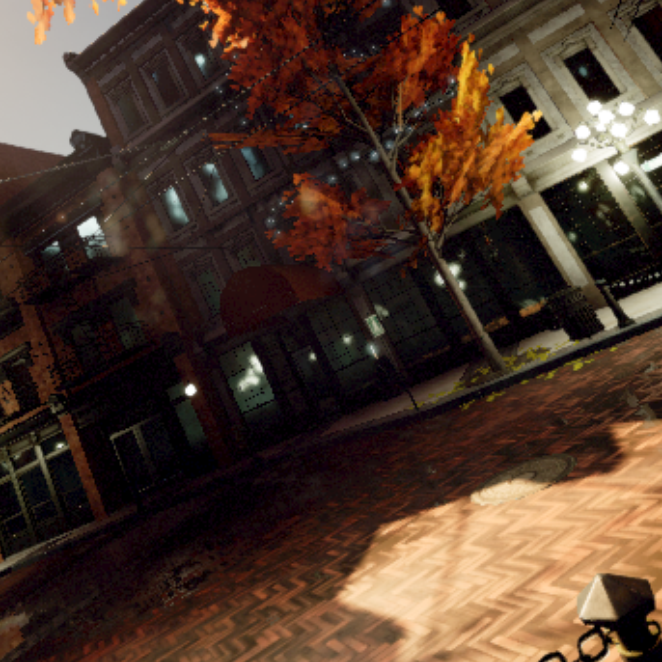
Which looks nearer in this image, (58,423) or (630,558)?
(630,558)

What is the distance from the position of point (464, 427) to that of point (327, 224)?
15.3 ft

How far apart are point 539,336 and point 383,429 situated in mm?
4795

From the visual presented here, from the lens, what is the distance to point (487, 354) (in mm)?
13248

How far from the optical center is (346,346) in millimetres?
17813

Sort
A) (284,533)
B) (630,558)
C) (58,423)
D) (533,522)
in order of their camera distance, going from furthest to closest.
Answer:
(58,423) → (284,533) → (533,522) → (630,558)

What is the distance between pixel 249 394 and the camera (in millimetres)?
18860

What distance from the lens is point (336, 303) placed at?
1774cm

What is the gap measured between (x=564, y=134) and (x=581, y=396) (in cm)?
882

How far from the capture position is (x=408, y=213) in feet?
37.2

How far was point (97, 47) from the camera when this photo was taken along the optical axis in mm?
18439

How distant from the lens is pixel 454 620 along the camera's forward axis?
4.64m

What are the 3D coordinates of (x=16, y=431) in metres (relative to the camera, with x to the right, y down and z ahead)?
(-10.89, 3.45, 20.74)

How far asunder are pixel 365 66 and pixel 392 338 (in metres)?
7.22

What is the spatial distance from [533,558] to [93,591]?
819 cm

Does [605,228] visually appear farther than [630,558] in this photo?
Yes

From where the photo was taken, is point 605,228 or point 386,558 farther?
point 605,228

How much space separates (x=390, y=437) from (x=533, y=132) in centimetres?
847

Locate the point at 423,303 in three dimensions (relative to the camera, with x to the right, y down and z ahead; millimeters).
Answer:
(2328, -845, 17183)

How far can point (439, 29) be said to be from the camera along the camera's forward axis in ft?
40.2

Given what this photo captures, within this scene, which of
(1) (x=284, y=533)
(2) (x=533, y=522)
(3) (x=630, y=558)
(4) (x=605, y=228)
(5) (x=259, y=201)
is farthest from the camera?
(5) (x=259, y=201)

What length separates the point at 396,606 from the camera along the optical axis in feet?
17.1

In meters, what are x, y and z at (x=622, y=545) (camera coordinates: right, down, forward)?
(1.80, 1.30, 4.69)
